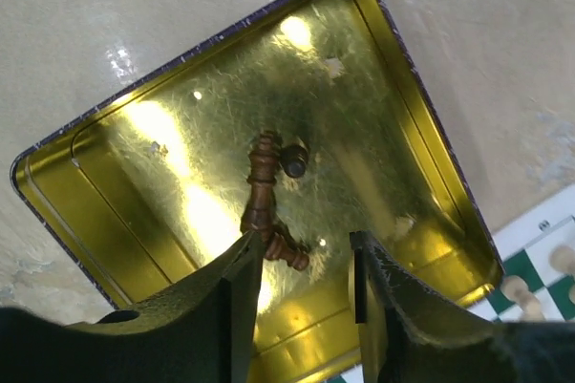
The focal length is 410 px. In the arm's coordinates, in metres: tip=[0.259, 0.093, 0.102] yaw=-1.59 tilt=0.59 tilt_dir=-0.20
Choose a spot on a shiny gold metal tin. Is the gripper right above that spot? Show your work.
Shiny gold metal tin: at (131, 183)
Where the gripper would land: (299, 177)
Offset right in the picture ~ -0.092 m
Offset up in the picture ~ -0.001 m
Picture right, in the arm's axes = (cos(yaw), sin(yaw)) = (cos(-1.59), sin(-1.59)) = (-0.019, -1.000)
Picture up, in the arm's axes = (-sin(yaw), cos(yaw)) = (1.000, -0.019)
Move = offset right * picture right + offset up * picture up = -0.092 * (-0.019, -1.000) + (-0.001) * (1.000, -0.019) = (0.001, 0.092) m
Goal = tip + move = (0.259, 0.093) + (0.001, 0.092) = (0.260, 0.185) m
Distance to move = sqrt(0.001**2 + 0.092**2) = 0.092 m
Lined up (within 0.02 m)? 0.092 >= 0.02, so no
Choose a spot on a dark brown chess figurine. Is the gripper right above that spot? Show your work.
Dark brown chess figurine: at (260, 220)
Where the gripper would land: (299, 177)
Offset right in the picture ~ -0.023 m
Offset up in the picture ~ -0.018 m
Picture right, in the arm's axes = (cos(yaw), sin(yaw)) = (cos(-1.59), sin(-1.59)) = (-0.019, -1.000)
Picture up, in the arm's axes = (-sin(yaw), cos(yaw)) = (1.000, -0.019)
Move = offset right * picture right + offset up * picture up = -0.023 * (-0.019, -1.000) + (-0.018) * (1.000, -0.019) = (-0.018, 0.023) m
Goal = tip + move = (0.259, 0.093) + (-0.018, 0.023) = (0.241, 0.116) m
Distance to move = sqrt((-0.018)**2 + 0.023**2) = 0.029 m
Lined up (within 0.02 m)? 0.029 >= 0.02, so no
